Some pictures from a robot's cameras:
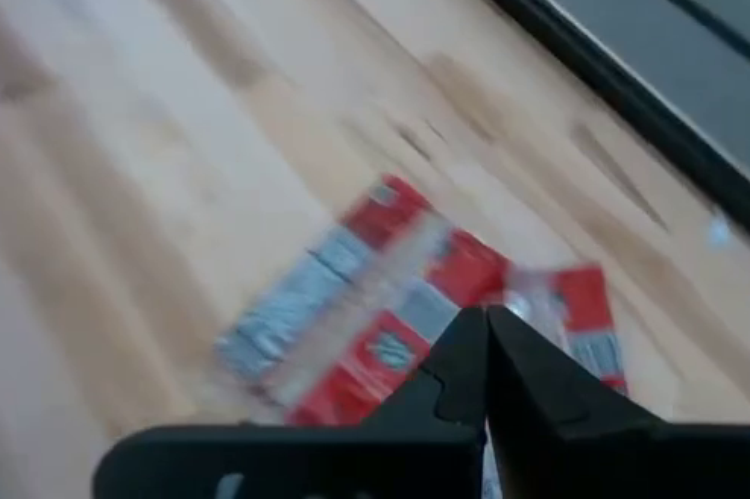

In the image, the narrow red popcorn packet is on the left.
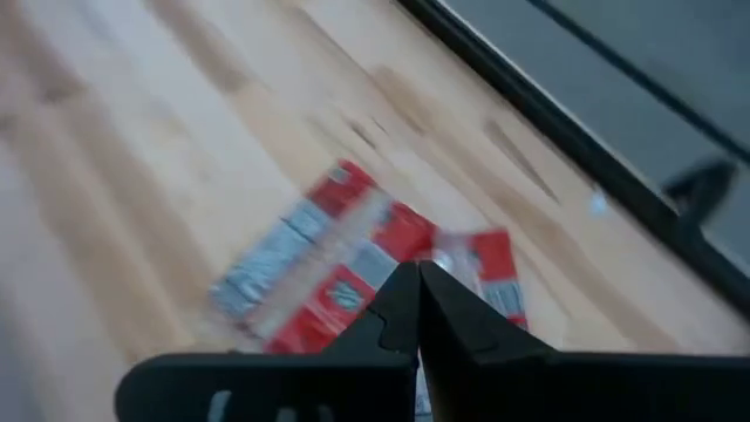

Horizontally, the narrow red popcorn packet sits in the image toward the left.
